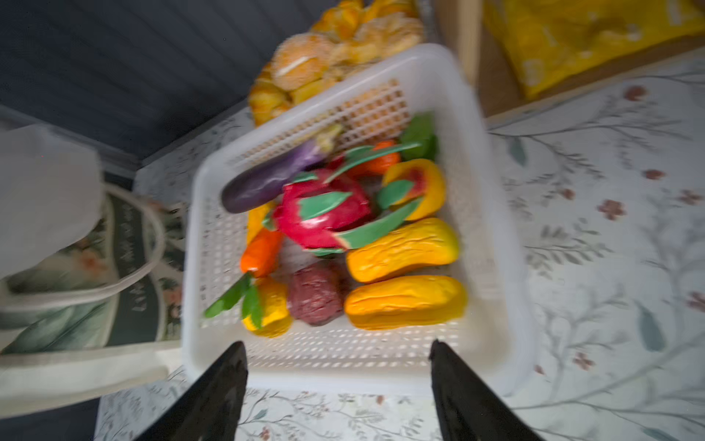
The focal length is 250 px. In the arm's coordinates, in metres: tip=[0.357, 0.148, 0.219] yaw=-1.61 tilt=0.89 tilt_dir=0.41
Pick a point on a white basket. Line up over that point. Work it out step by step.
White basket: pixel (336, 357)
Going straight down, the gripper lands at: (420, 321)
Offset right in the picture ≈ -0.074 m
Offset up in the picture ≈ -0.029 m
Picture right, in the arm's axes = (cos(yaw), sin(yaw)) = (cos(-1.61), sin(-1.61)) = (-0.039, -0.999)
Picture up, in the arm's axes = (-sin(yaw), cos(yaw)) = (0.999, -0.039)
Move = offset right × picture right + offset up × picture up = -0.074 × (-0.039, -0.999) + (-0.029) × (0.999, -0.039) = (-0.026, 0.075) m
Target = tip + move = (0.357, 0.148) + (-0.026, 0.075) = (0.331, 0.223) m
Distance to move = √((-0.026)² + 0.075²) = 0.079 m
Lined up before moving (within 0.02 m)? 0.079 ≥ 0.02, so no
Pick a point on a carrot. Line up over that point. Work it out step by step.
Carrot: pixel (258, 261)
Going straight down, the gripper lands at: (420, 321)
Offset right in the picture ≈ -0.187 m
Offset up in the picture ≈ 0.064 m
Picture right, in the arm's axes = (cos(yaw), sin(yaw)) = (cos(-1.61), sin(-1.61)) = (-0.039, -0.999)
Picture up, in the arm's axes = (-sin(yaw), cos(yaw)) = (0.999, -0.039)
Move = offset right × picture right + offset up × picture up = -0.187 × (-0.039, -0.999) + 0.064 × (0.999, -0.039) = (0.071, 0.184) m
Target = tip + move = (0.357, 0.148) + (0.071, 0.184) = (0.428, 0.332) m
Distance to move = √(0.071² + 0.184²) = 0.197 m
Lined up before moving (within 0.02 m)? 0.197 ≥ 0.02, so no
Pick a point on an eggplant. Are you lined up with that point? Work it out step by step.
Eggplant: pixel (258, 184)
Going straight down, the gripper lands at: (420, 321)
Offset right in the picture ≈ -0.179 m
Offset up in the picture ≈ 0.153 m
Picture right, in the arm's axes = (cos(yaw), sin(yaw)) = (cos(-1.61), sin(-1.61)) = (-0.039, -0.999)
Picture up, in the arm's axes = (-sin(yaw), cos(yaw)) = (0.999, -0.039)
Move = offset right × picture right + offset up × picture up = -0.179 × (-0.039, -0.999) + 0.153 × (0.999, -0.039) = (0.160, 0.173) m
Target = tip + move = (0.357, 0.148) + (0.160, 0.173) = (0.517, 0.321) m
Distance to move = √(0.160² + 0.173²) = 0.236 m
Lined up (within 0.02 m)? 0.236 ≥ 0.02, so no
